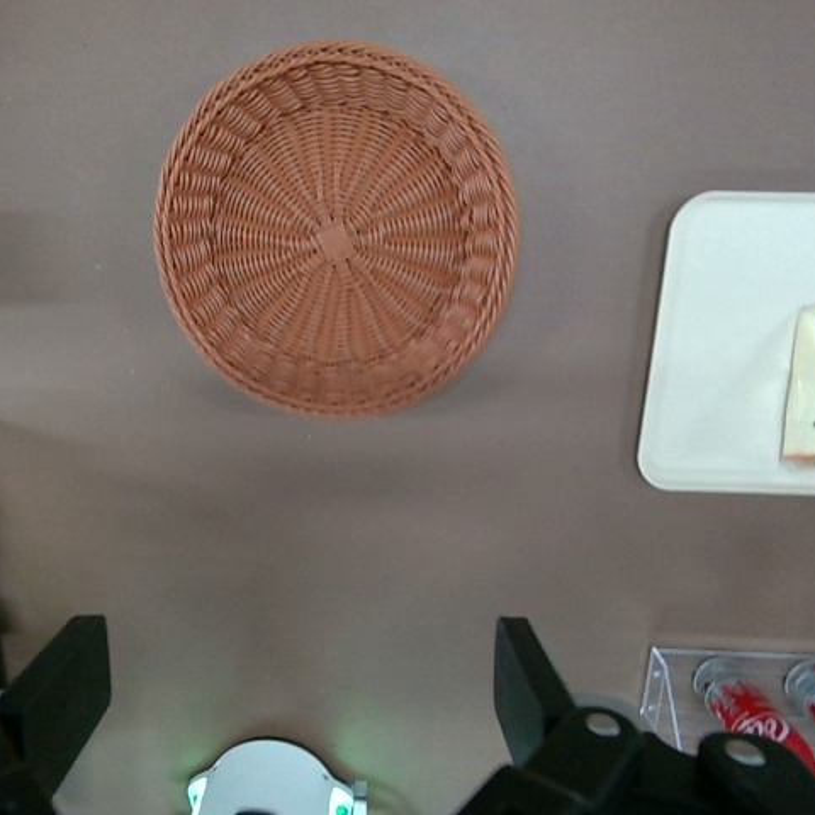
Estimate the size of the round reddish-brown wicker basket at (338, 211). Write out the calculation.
Physical size ≈ 29.0 cm
Edges: (336, 41), (336, 415)
Apparent size = 415 - 41 = 374 px
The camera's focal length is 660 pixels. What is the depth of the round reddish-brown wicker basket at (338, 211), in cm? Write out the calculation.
Distance from the camera = focal length · physical size / apparent size = 660 · 29.0 / 374 = 51.2 cm
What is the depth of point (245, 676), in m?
0.708
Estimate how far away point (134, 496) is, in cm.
65.6
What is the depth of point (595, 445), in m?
0.615
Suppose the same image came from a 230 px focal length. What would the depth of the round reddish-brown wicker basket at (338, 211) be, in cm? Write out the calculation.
Distance from the camera = focal length · physical size / apparent size = 230 · 29.0 / 374 = 17.8 cm
